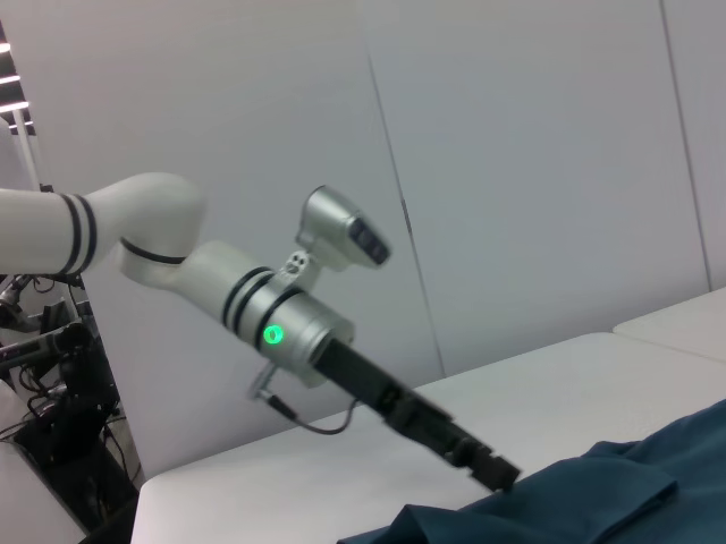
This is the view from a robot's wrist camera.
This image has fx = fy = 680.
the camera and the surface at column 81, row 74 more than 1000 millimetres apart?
nope
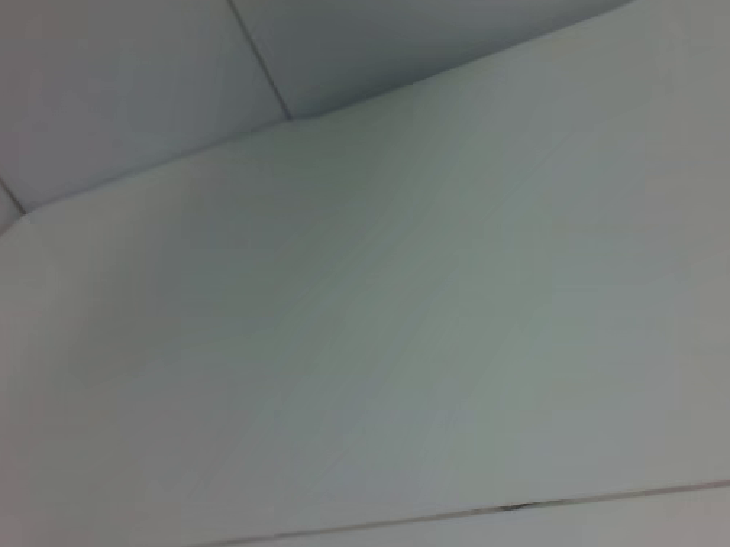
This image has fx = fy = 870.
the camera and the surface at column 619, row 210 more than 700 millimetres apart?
nope
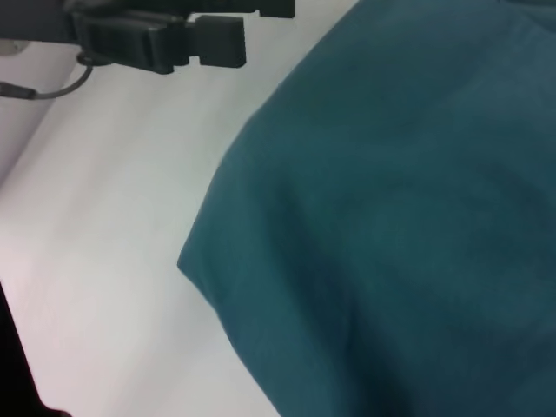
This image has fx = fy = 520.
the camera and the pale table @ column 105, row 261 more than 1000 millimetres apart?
nope
